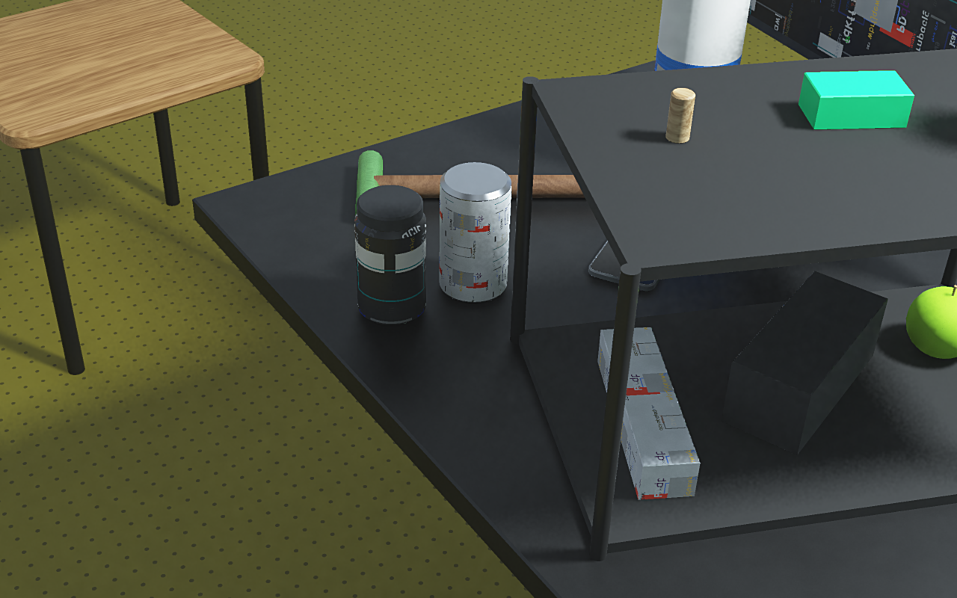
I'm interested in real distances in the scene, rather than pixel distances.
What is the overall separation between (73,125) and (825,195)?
1330 millimetres

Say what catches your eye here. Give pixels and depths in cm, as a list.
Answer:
- box [653,422]: 101.6 cm
- cylinder [680,115]: 92.6 cm

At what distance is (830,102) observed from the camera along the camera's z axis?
95.0cm

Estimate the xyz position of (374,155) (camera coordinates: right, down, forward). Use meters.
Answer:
(-0.114, -0.157, 1.392)

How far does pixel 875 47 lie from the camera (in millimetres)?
1284

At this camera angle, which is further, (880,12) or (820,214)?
(880,12)

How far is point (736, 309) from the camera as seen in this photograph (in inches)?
47.38

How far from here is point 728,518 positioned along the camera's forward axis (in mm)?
984

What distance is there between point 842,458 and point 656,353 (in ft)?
0.575

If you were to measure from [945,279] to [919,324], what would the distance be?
13.6 cm

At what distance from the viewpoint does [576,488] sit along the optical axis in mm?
1009

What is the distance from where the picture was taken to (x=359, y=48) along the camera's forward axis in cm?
317.1

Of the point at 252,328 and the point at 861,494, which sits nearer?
the point at 861,494

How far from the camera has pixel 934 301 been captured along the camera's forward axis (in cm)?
112.4

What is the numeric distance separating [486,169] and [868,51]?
42.5 cm

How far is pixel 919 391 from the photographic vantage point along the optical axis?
1.113 metres

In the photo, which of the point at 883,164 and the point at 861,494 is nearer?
the point at 883,164

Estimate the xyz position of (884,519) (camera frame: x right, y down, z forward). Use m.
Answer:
(0.320, 0.173, 1.002)
